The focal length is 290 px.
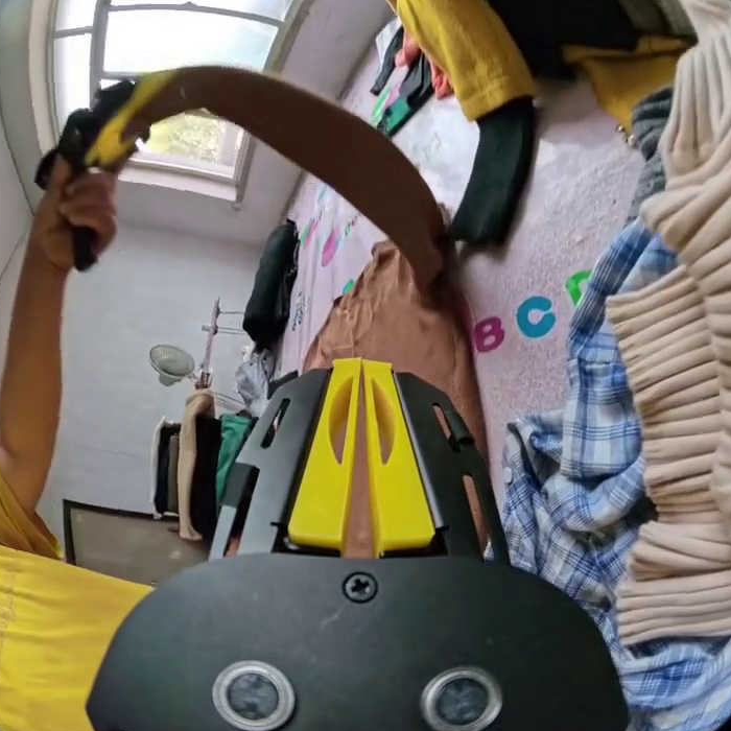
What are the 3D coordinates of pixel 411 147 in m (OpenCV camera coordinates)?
(0.124, -0.551, 0.615)

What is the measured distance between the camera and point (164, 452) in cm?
116.8

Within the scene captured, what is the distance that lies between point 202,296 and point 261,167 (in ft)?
4.701

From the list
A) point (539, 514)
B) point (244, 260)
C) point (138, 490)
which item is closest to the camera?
point (539, 514)

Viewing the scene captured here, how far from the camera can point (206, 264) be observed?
2.806 m

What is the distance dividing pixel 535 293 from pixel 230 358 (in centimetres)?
268.0

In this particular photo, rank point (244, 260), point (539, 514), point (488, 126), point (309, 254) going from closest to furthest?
point (539, 514)
point (488, 126)
point (309, 254)
point (244, 260)

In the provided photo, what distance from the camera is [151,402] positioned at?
2.240 m

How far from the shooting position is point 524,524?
0.801 feet

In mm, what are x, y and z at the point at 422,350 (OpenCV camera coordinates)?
(93, -25, 472)

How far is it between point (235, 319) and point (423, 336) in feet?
8.689

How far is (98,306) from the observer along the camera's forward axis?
83.25 inches

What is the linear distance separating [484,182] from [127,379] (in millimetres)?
3015

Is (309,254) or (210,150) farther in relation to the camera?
(210,150)

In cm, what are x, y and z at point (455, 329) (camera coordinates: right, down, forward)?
(13.1, -5.2, 40.8)

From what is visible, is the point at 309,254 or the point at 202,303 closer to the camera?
the point at 309,254

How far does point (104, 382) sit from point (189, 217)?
1923mm

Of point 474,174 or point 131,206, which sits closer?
point 474,174

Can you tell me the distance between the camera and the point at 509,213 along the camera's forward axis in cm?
33.8

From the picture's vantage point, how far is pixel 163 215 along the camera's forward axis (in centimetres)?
246.6

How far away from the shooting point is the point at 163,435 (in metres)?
1.194

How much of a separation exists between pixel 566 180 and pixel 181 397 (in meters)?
2.947

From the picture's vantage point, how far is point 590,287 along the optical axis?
0.213 meters
